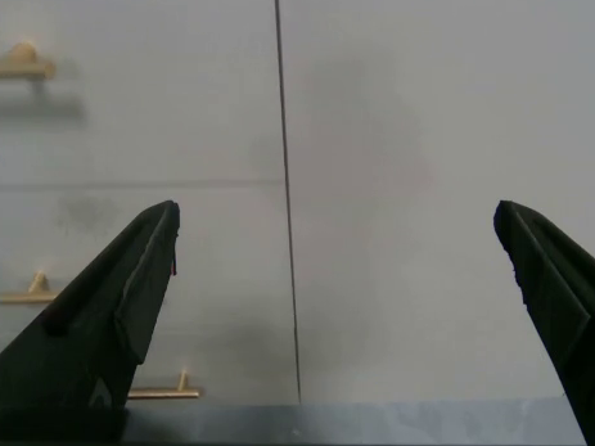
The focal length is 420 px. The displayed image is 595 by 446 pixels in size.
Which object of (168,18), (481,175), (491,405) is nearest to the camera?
(168,18)

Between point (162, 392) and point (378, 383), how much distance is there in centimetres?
33.1

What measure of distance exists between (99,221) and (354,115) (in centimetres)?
24.2

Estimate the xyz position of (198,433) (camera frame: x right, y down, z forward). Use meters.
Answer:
(-0.171, 0.367, 0.736)

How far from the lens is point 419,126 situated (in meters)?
0.313

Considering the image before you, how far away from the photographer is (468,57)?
274 millimetres

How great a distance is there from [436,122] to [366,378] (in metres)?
0.469

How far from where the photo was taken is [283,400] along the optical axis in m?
0.708

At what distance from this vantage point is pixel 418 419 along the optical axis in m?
0.716

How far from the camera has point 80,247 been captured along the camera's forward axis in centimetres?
40.3

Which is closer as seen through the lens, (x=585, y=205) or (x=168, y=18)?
(x=168, y=18)

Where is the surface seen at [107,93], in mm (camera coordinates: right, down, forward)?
(-129, -88, 288)

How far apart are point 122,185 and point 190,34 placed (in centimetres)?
14.6

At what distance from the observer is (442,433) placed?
703mm

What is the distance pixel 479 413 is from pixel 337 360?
31.0 centimetres

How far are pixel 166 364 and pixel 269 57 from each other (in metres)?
0.466

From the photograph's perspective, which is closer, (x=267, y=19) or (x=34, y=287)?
(x=267, y=19)

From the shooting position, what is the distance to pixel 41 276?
0.431 metres

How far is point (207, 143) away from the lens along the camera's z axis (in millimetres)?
320

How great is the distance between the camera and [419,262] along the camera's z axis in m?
0.436

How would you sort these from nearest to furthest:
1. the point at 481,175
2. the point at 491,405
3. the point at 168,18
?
the point at 168,18 → the point at 481,175 → the point at 491,405

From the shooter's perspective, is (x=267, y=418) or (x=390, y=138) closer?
(x=390, y=138)

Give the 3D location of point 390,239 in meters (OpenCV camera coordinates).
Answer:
(0.090, 0.016, 0.406)
